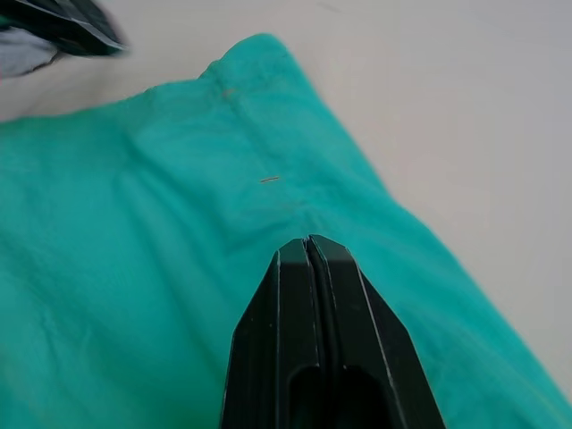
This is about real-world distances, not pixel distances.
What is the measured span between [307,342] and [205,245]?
0.347 feet

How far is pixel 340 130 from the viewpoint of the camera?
19.4 centimetres

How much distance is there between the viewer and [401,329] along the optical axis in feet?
0.210

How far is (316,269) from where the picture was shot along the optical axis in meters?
0.075

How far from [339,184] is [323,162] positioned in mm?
17

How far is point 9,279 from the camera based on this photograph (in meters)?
0.157

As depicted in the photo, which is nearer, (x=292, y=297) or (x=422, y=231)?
(x=292, y=297)

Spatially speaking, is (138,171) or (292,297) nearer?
(292,297)

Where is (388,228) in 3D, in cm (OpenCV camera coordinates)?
(4.2, 0.7, 14.4)

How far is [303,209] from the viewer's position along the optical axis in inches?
6.06

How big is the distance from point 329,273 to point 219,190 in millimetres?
109

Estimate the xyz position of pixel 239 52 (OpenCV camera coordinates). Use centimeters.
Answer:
(-3.4, -11.4, 24.9)

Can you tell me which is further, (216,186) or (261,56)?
(261,56)

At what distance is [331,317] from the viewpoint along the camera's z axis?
6.3cm

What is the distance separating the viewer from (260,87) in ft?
0.750

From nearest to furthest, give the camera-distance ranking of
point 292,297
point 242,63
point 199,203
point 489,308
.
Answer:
point 292,297 → point 489,308 → point 199,203 → point 242,63

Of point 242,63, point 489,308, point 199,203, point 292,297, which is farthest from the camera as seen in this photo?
point 242,63

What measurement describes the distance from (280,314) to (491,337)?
84 mm

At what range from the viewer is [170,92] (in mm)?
232

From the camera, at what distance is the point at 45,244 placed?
0.172 meters

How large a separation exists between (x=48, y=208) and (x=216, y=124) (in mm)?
103

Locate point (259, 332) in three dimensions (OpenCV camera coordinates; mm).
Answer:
(-5, 21, 62)

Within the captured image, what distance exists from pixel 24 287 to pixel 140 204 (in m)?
0.062
